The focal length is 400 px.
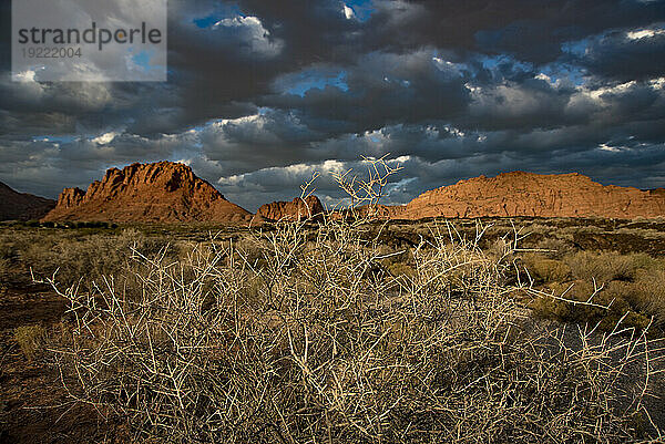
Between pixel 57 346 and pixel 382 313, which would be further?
pixel 57 346

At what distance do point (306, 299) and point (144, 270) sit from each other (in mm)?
9363

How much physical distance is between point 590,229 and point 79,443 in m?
32.6

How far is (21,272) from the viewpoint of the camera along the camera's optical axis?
1223 centimetres

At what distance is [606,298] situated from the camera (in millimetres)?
8602

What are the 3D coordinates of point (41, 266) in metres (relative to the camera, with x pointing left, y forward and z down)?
(8.97, 12.19, 1.37)

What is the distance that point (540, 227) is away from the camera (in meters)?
31.2

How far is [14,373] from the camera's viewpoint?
5164 mm

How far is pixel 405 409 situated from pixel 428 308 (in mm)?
659

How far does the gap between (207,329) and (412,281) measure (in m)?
1.35

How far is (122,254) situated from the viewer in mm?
12508

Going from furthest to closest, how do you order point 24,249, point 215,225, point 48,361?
point 215,225
point 24,249
point 48,361

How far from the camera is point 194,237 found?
30844mm

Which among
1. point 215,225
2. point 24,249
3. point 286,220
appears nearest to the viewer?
point 286,220

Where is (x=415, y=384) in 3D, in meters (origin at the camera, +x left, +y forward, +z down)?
(-0.53, 2.53, 1.04)

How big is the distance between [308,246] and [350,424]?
1278 mm

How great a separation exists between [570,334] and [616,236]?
775 inches

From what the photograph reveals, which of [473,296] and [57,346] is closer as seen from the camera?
[473,296]

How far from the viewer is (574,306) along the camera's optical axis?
7.92 metres

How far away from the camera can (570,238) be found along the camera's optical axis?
70.8ft

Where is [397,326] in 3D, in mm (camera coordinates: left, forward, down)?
(-658, 4012, 1058)

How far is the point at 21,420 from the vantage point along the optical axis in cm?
407

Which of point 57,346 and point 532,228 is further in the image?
point 532,228
